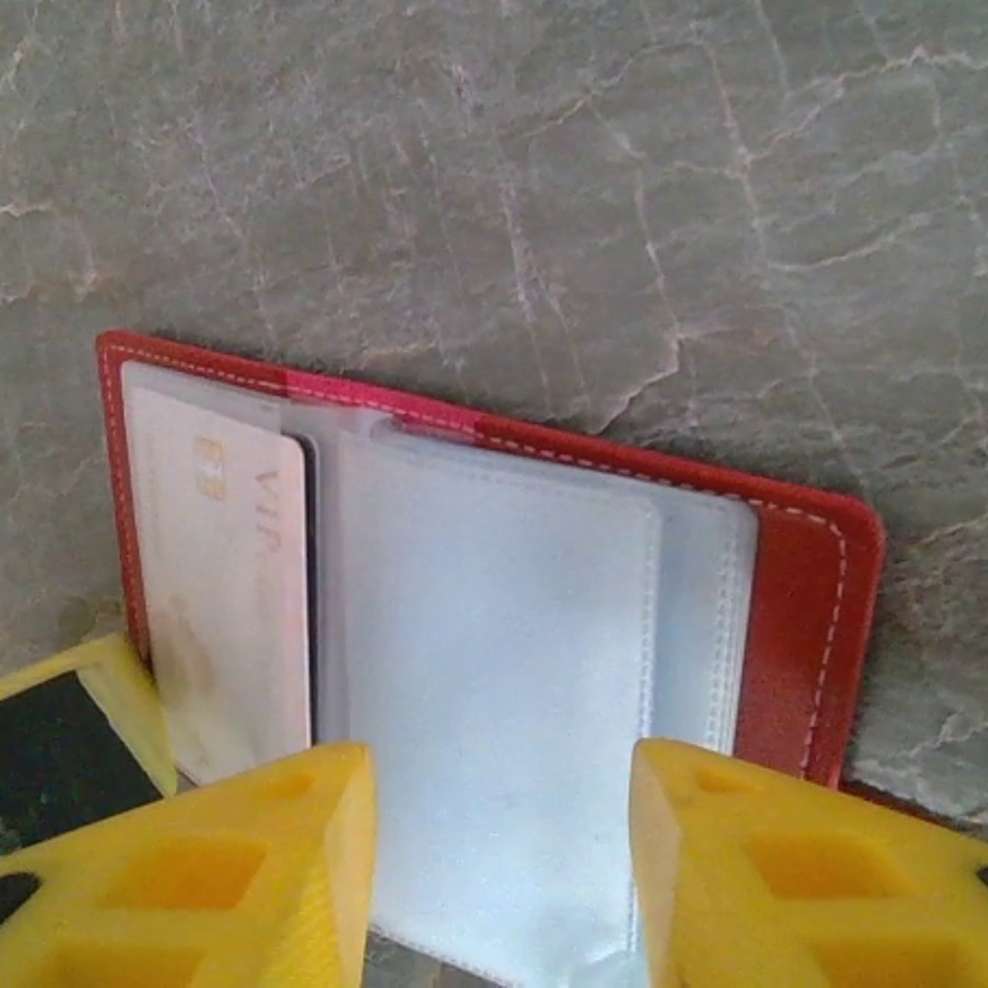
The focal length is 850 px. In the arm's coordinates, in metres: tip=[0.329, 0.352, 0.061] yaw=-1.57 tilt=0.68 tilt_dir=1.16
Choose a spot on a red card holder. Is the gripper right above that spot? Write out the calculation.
Red card holder: at (821, 540)
Going straight down, the gripper lands at: (655, 661)
Offset right in the picture ≈ 0.021 m
Offset up in the picture ≈ 0.022 m
Picture right, in the arm's axes = (cos(yaw), sin(yaw)) = (cos(-1.57), sin(-1.57)) = (0.001, -1.000)
Picture up, in the arm's axes = (-sin(yaw), cos(yaw)) = (1.000, 0.001)
Move = offset right × picture right + offset up × picture up = 0.021 × (0.001, -1.000) + 0.022 × (1.000, 0.001) = (0.022, -0.021) m
Goal = tip + move = (0.329, 0.352) + (0.022, -0.021) = (0.351, 0.331) m
Length of the move = √(0.022² + (-0.021)²) = 0.030 m
Lined up (within 0.02 m)? 0.030 ≥ 0.02, so no
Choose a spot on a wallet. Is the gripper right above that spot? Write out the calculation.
Wallet: at (492, 597)
Going straight down, the gripper lands at: (655, 661)
Offset right in the picture ≈ -0.028 m
Offset up in the picture ≈ 0.004 m
Picture right, in the arm's axes = (cos(yaw), sin(yaw)) = (cos(-1.57), sin(-1.57)) = (0.001, -1.000)
Picture up, in the arm's axes = (-sin(yaw), cos(yaw)) = (1.000, 0.001)
Move = offset right × picture right + offset up × picture up = -0.028 × (0.001, -1.000) + 0.004 × (1.000, 0.001) = (0.004, 0.028) m
Goal = tip + move = (0.329, 0.352) + (0.004, 0.028) = (0.333, 0.380) m
Length of the move = √(0.004² + 0.028²) = 0.028 m
Lined up (within 0.02 m)? 0.028 ≥ 0.02, so no
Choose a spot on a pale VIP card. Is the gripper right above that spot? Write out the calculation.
Pale VIP card: at (216, 477)
Going straight down, the gripper lands at: (655, 661)
Offset right in the picture ≈ -0.091 m
Offset up in the picture ≈ 0.016 m
Picture right, in the arm's axes = (cos(yaw), sin(yaw)) = (cos(-1.57), sin(-1.57)) = (0.001, -1.000)
Picture up, in the arm's axes = (-sin(yaw), cos(yaw)) = (1.000, 0.001)
Move = offset right × picture right + offset up × picture up = -0.091 × (0.001, -1.000) + 0.016 × (1.000, 0.001) = (0.016, 0.091) m
Goal = tip + move = (0.329, 0.352) + (0.016, 0.091) = (0.345, 0.443) m
Length of the move = √(0.016² + 0.091²) = 0.092 m
Lined up (within 0.02 m)? 0.092 ≥ 0.02, so no
